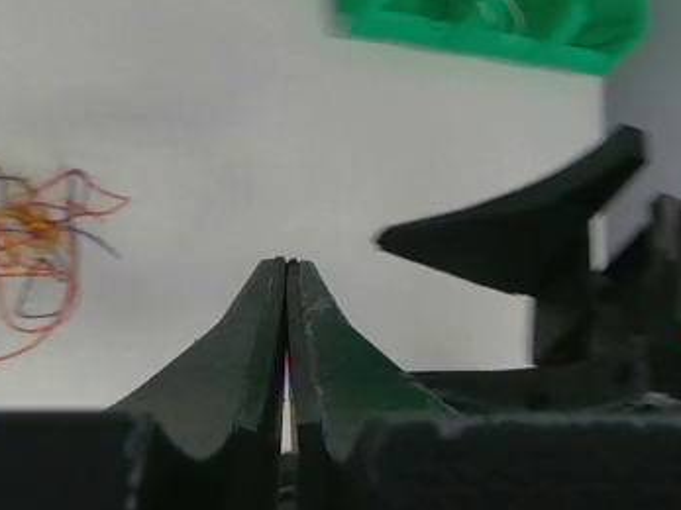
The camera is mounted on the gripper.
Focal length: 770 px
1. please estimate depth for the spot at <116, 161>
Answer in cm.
Approximately 53.1 centimeters.
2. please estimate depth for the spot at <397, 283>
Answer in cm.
Approximately 70.7 centimeters.
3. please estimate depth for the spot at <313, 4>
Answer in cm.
Approximately 62.5 centimeters.
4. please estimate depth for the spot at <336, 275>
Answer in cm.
Approximately 66.2 centimeters.
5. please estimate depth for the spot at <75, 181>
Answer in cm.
Approximately 51.3 centimeters.
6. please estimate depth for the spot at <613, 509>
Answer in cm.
Approximately 3.3 centimeters.
